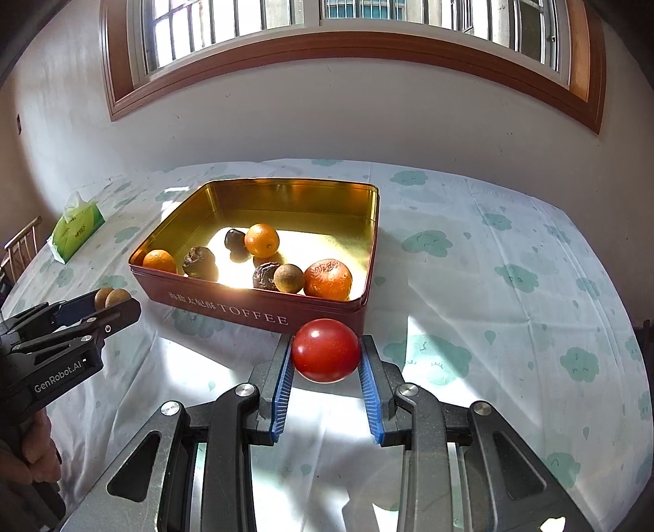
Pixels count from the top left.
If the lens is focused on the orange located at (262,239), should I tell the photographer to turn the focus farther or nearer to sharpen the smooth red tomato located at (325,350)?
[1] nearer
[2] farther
[1] nearer
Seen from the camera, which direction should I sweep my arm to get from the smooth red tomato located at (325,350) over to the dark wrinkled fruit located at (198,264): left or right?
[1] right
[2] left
[2] left
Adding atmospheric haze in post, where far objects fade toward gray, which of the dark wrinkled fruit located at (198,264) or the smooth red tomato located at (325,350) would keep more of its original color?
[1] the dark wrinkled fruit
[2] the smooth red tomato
[2] the smooth red tomato
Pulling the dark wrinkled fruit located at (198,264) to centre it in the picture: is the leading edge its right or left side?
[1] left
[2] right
[2] right
